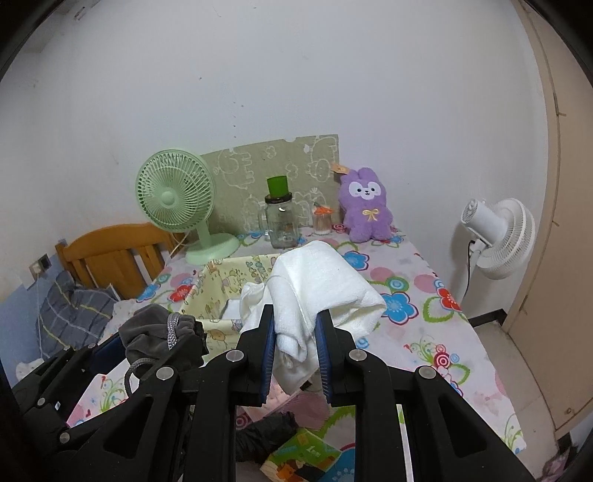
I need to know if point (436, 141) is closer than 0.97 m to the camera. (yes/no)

yes

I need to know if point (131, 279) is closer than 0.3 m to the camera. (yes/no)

no

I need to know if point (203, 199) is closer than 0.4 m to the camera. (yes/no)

no

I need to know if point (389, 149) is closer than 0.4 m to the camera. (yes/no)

no

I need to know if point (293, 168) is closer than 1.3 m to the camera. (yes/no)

yes

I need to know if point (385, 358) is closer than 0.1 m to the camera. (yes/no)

no

